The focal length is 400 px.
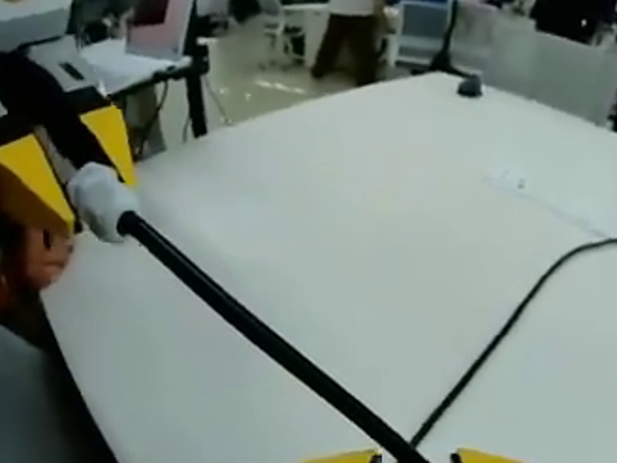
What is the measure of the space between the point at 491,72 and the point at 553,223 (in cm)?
92.9

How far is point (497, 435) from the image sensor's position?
0.239 metres

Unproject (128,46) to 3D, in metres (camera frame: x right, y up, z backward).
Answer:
(-0.423, 0.410, -0.761)

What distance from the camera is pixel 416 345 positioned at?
0.318 metres

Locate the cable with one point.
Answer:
(269,339)

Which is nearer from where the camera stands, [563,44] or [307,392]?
[307,392]

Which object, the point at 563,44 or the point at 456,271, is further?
the point at 563,44

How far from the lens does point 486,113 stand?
2.745 feet

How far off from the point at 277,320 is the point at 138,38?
0.700 metres

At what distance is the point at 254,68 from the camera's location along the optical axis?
4.329m

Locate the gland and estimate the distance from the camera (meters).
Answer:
(96,198), 0.127 meters

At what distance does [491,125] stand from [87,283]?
0.799 m

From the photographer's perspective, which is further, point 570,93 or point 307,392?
point 570,93

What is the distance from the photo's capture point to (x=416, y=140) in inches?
26.89

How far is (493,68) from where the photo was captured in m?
1.161

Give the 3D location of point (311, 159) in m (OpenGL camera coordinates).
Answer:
(0.002, 0.113, -0.619)

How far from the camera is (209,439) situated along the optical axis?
0.836ft

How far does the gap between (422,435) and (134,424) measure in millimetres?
219

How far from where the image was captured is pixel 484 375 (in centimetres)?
28.6
